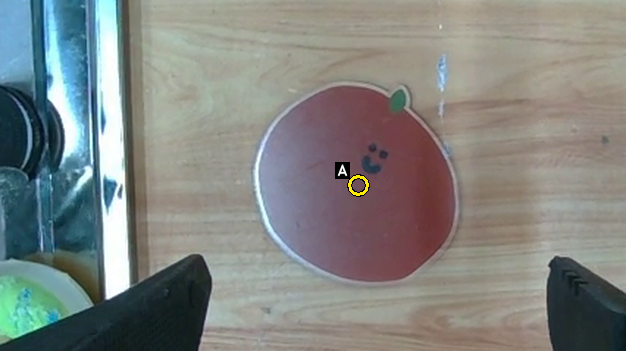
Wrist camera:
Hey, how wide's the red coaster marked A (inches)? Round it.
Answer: 3 inches
